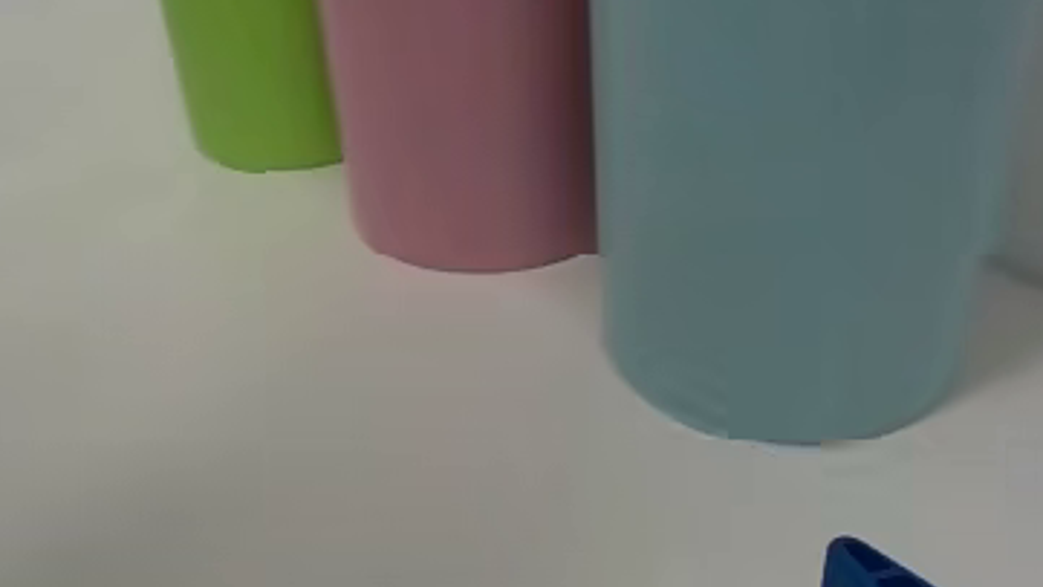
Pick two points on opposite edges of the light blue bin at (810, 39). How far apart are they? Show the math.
Physical size ≈ 14.0 cm
Edges: (598, 110), (1016, 86)
Size in pixels = √((1016 - 598)² + (110 - 86)²) = 419 px
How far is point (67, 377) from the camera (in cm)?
51.9
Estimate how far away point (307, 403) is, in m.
0.485
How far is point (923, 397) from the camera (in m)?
0.433
